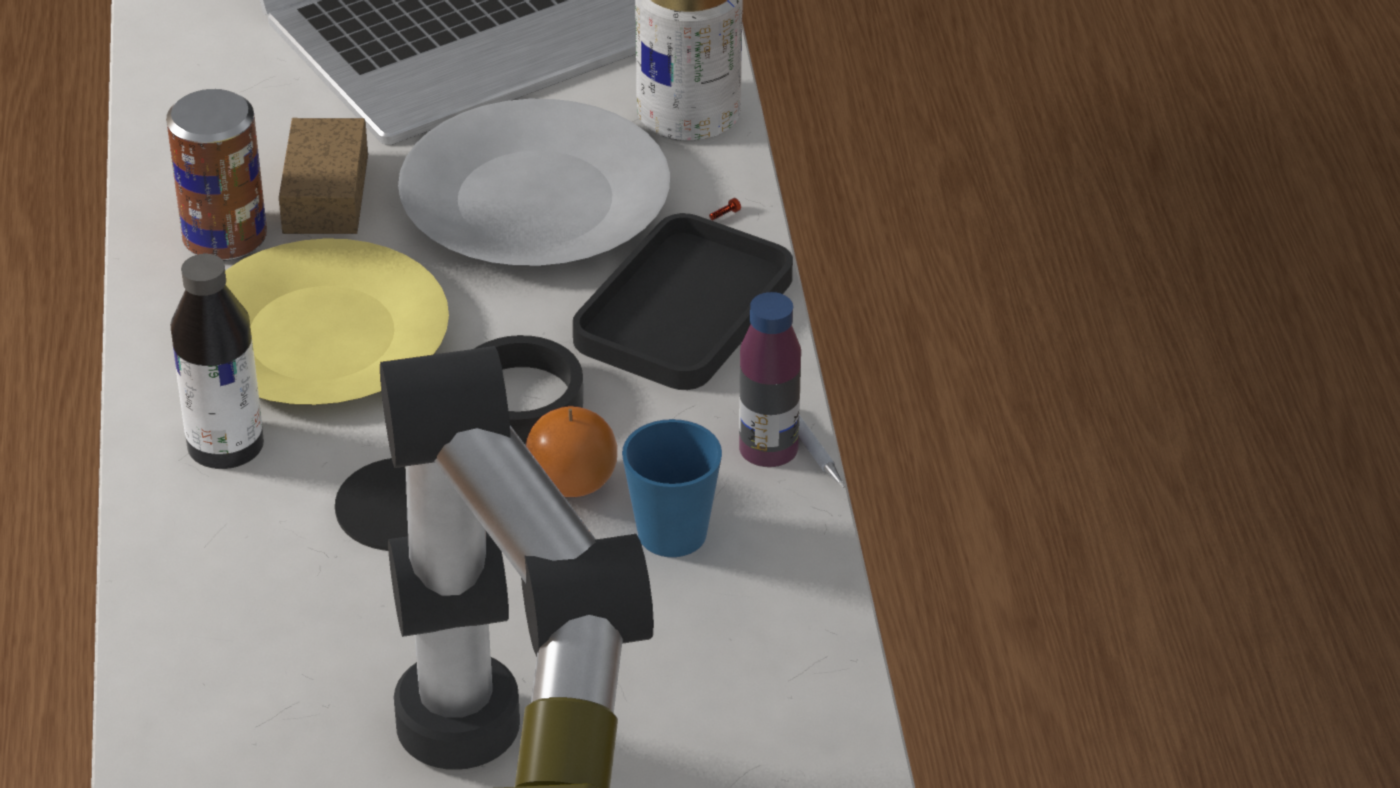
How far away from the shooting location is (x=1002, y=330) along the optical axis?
11.840 feet

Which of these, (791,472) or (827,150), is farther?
(827,150)

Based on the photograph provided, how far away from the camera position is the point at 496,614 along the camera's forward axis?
203.9 cm

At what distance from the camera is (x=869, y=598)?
223.4 cm

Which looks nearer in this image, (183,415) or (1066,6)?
(183,415)

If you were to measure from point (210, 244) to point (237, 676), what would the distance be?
44.2 cm

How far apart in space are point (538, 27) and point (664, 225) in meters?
0.294

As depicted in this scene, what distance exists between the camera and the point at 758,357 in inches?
89.36

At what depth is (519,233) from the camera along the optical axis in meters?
2.527

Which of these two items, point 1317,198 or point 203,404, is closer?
point 203,404

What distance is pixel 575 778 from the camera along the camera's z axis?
181.4 centimetres

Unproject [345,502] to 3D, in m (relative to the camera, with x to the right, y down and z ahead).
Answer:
(-0.251, 0.077, 2.299)

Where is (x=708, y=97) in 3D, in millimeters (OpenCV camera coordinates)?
(7, -237, 2590)

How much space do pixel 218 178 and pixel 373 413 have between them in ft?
0.750

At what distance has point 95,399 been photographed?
3.519m

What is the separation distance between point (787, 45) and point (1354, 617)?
1.133 m

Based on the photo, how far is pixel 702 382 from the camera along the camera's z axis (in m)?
2.397
